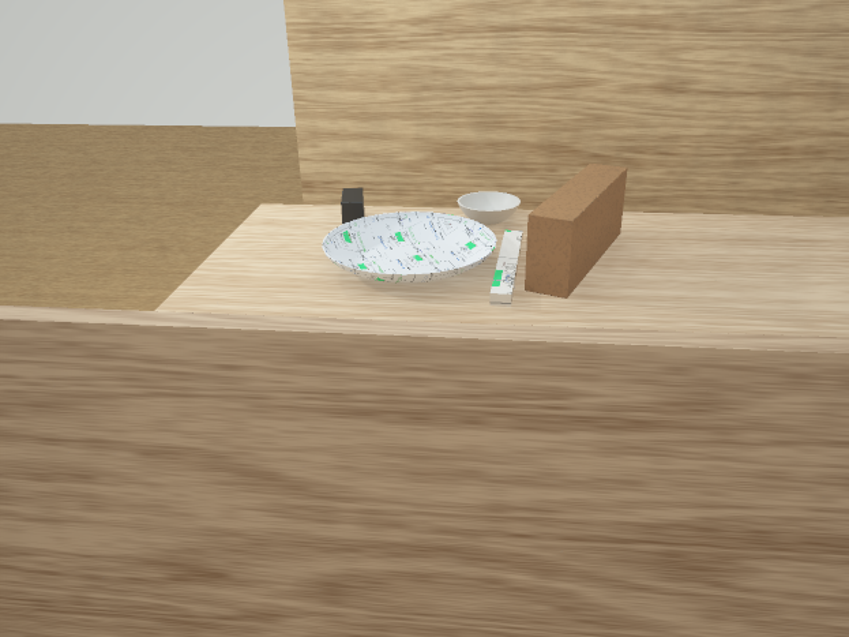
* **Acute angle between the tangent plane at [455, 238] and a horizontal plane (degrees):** 27
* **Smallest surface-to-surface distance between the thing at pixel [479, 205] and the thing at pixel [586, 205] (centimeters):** 9.7
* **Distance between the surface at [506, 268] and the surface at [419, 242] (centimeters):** 17.3
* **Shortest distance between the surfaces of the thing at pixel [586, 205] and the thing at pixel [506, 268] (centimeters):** 1.3
